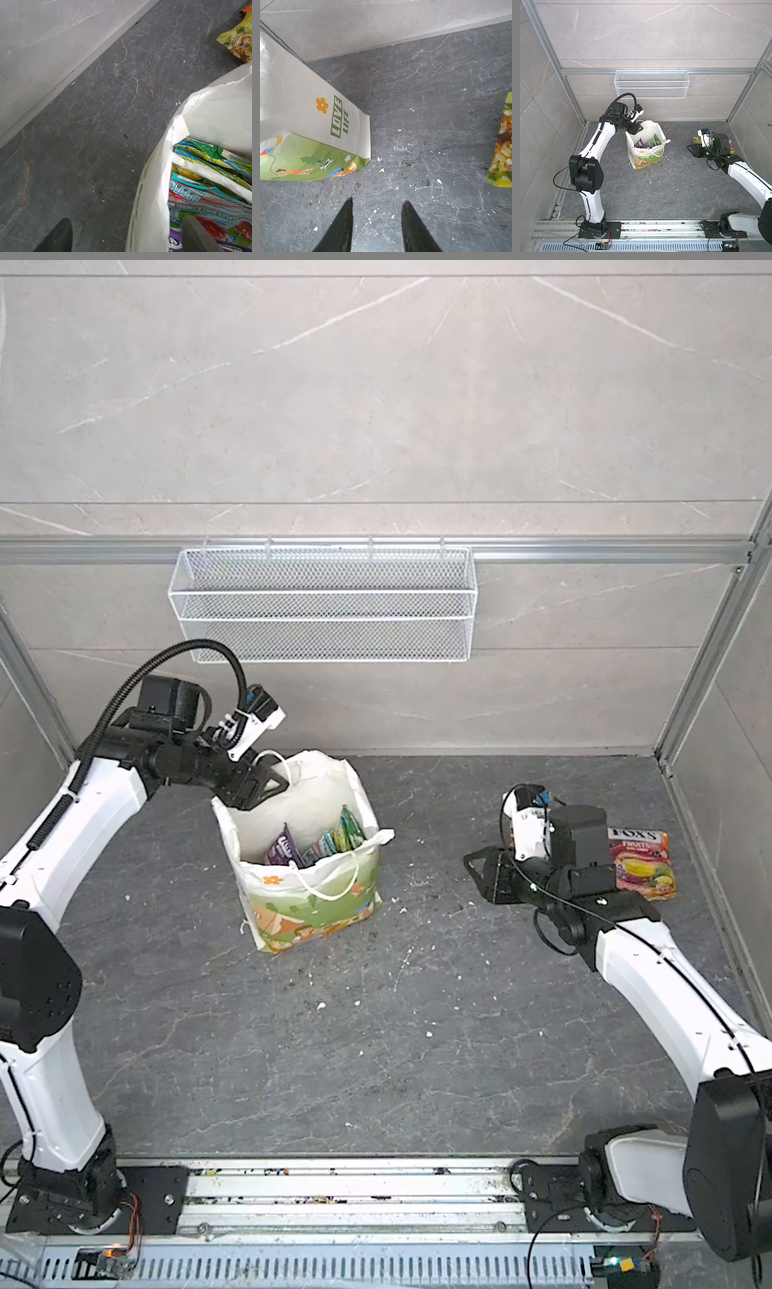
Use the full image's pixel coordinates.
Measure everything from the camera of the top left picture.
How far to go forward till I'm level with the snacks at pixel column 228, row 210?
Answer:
about 8.2 cm
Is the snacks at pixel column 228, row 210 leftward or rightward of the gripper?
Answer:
right
